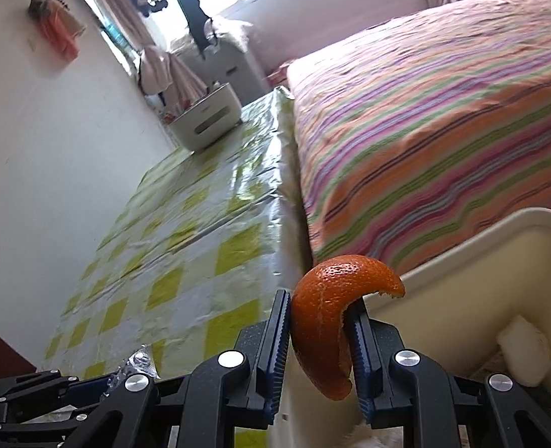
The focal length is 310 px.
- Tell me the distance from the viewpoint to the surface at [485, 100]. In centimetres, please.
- Looks like 27.6 cm.
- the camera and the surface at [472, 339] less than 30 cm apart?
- Yes
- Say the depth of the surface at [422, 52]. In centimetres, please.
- Depth: 51.8 cm.
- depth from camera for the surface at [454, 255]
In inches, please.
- 6.5 in.
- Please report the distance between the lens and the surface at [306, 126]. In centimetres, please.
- Its depth is about 57.0 cm.
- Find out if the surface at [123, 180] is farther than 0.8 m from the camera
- Yes
